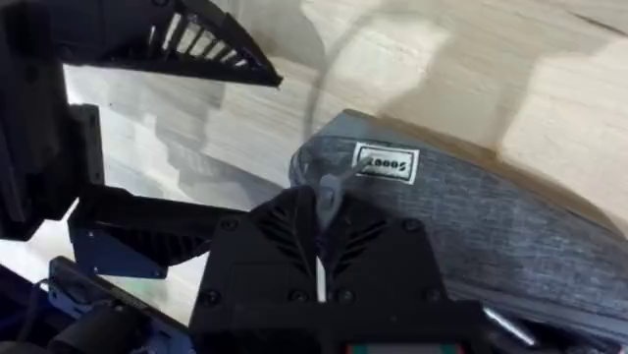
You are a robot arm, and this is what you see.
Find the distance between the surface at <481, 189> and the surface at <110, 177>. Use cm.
Roughly 32.0 centimeters in a straight line.
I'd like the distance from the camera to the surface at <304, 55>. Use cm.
24.6 centimeters from the camera.
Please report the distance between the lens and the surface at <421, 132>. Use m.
Maybe 0.240 meters.
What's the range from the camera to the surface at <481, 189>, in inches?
Maybe 8.3 inches.
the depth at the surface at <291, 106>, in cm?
Approximately 26.1 centimeters.
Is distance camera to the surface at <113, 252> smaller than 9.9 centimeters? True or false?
false
